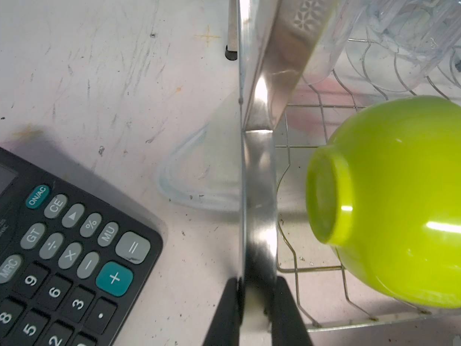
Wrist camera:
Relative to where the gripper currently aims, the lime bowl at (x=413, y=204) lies 6.0 cm right and 2.6 cm up.
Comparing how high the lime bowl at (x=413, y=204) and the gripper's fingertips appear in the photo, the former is higher.
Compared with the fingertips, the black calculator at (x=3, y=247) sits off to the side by 17.0 cm left.
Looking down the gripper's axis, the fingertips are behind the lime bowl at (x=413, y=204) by 1.2 cm.
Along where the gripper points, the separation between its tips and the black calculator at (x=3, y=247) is 6.4 cm.
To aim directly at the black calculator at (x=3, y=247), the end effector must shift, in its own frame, down.
